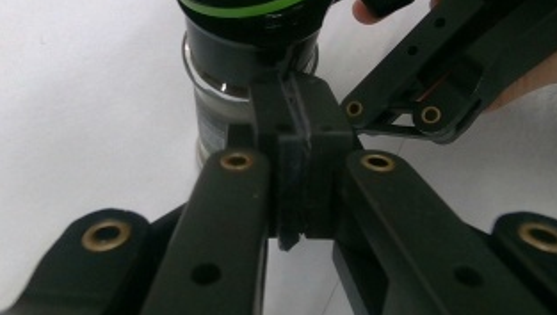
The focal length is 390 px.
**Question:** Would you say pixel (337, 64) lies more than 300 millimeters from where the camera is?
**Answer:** No.

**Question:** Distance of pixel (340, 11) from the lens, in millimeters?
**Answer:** Approximately 236 millimeters.

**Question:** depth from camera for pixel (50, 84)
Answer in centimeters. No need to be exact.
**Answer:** Approximately 19 centimeters.

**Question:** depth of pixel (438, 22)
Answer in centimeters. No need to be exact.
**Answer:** Approximately 11 centimeters.

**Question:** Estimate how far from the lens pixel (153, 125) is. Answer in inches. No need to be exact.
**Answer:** Approximately 7 inches.

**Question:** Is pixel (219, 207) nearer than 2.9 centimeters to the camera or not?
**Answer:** No.

